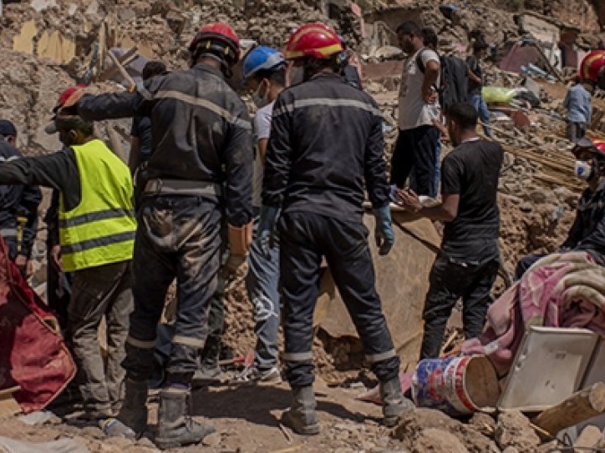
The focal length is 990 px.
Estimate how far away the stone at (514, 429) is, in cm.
401.6
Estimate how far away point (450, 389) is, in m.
4.348
